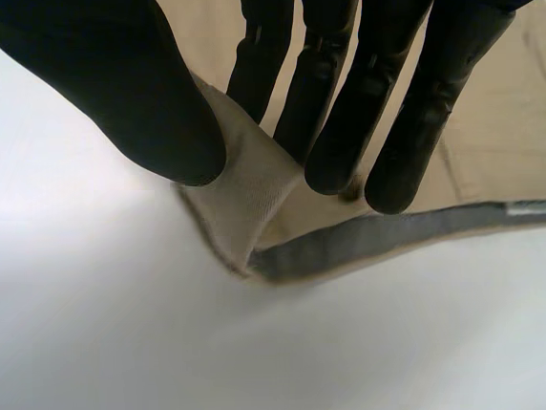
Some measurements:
Which of point (504, 116) or point (12, 210) is the shorter distance from the camera? -> Between point (504, 116) and point (12, 210), the one closer to the camera is point (12, 210).
How far is point (441, 269) from me, looking through this camera? -> Point (441, 269) is at a depth of 11.3 inches.
Can you tell me which is farther away, point (535, 142) or point (331, 352)? -> Of point (535, 142) and point (331, 352), the more remote from the camera is point (535, 142).
